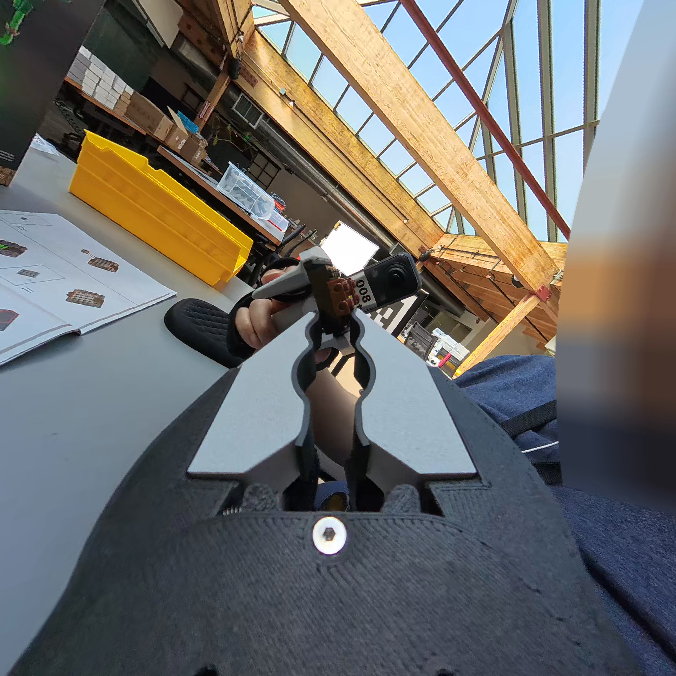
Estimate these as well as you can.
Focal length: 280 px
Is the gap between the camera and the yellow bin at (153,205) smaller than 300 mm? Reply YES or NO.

NO

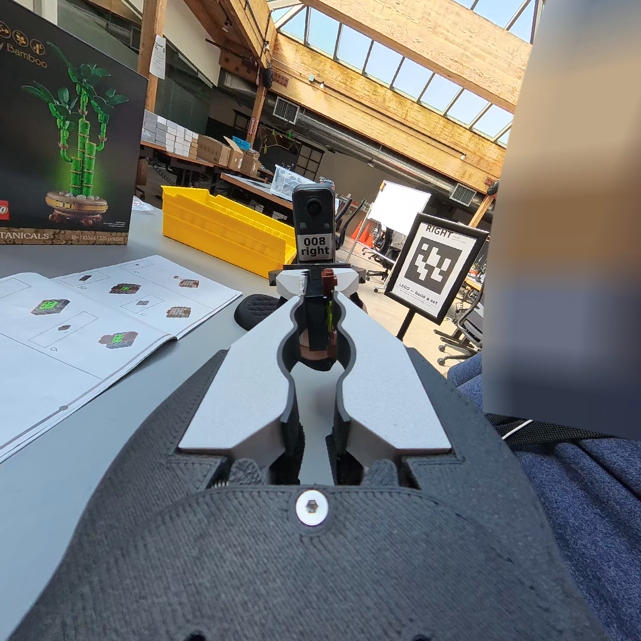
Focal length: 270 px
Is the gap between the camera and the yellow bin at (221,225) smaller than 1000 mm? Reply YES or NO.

YES

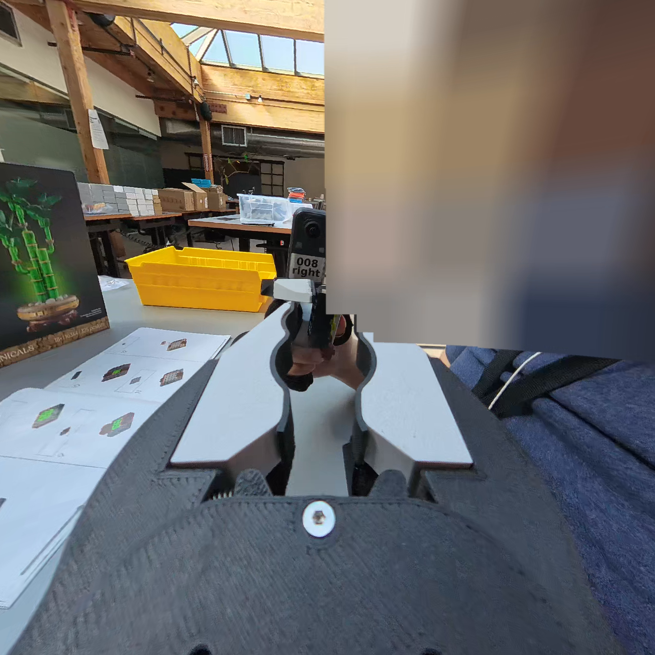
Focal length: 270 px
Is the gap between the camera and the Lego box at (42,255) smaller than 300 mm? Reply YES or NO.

NO

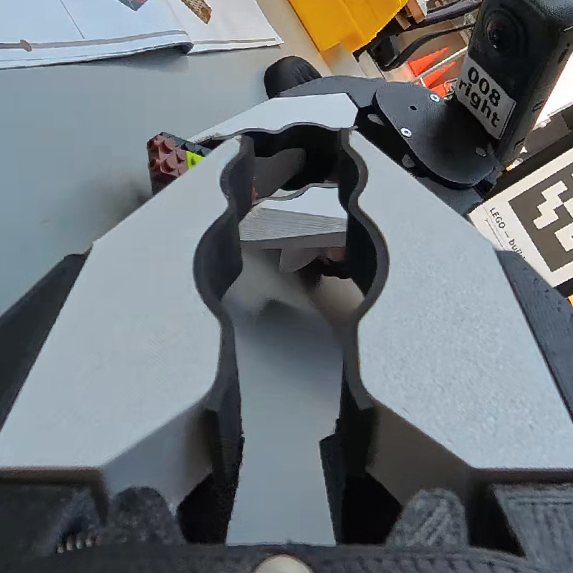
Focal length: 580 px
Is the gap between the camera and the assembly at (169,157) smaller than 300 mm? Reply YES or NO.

YES

